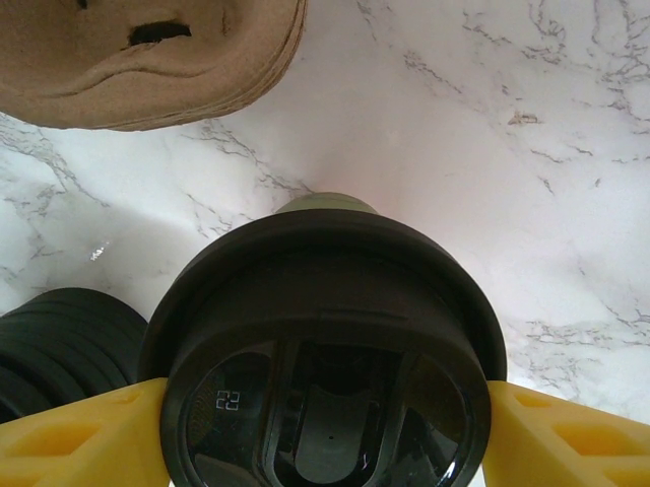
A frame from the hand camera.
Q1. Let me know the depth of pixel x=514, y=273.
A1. Around 206 millimeters.

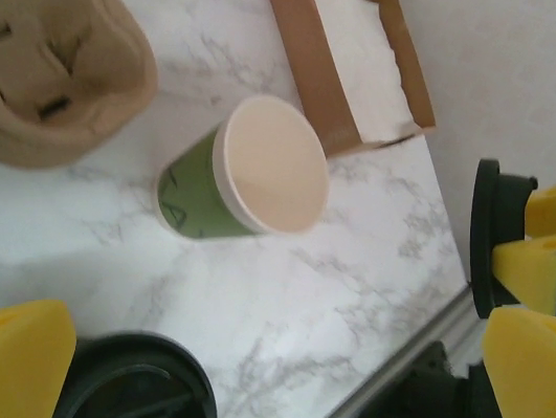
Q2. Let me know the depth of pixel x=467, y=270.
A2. Around 693 millimeters.

